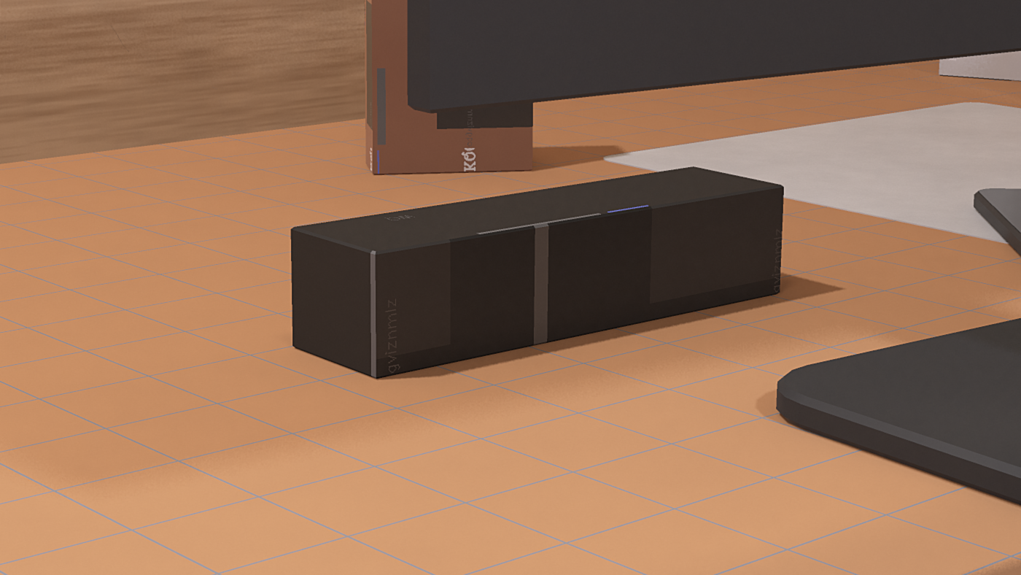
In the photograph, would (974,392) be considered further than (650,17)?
Yes

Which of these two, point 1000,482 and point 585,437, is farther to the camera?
point 585,437

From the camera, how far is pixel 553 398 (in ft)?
2.059

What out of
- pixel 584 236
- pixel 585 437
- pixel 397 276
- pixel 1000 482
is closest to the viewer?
pixel 1000 482

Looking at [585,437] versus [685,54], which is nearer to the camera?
[685,54]

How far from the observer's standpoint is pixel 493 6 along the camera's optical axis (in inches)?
16.74

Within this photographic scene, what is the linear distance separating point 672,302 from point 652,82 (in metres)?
0.273

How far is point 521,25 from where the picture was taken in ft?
1.412

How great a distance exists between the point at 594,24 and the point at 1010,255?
1.387ft

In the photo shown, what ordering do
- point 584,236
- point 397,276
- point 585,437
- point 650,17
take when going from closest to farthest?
point 650,17
point 585,437
point 397,276
point 584,236

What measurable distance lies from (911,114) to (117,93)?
0.456m

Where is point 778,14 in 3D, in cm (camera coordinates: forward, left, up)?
(47.4, -6.1, 6.2)

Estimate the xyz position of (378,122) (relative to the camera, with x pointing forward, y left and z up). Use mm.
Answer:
(970, 62, 77)

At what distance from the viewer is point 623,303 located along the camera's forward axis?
707 mm

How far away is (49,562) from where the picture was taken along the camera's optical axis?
49.4 centimetres

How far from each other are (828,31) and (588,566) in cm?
13.8

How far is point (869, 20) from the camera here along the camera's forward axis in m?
0.492

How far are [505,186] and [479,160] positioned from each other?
0.117 ft

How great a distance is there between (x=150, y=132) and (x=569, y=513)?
2.465ft

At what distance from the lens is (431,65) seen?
0.419 metres

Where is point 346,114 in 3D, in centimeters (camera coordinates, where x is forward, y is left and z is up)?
(132.5, 10.4, 11.0)

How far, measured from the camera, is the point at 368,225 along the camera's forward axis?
2.208 ft

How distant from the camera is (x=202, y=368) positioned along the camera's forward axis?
657mm
